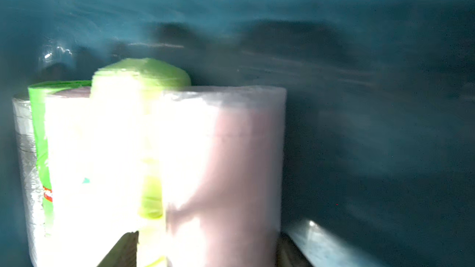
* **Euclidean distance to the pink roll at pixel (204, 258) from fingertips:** 1.6 cm
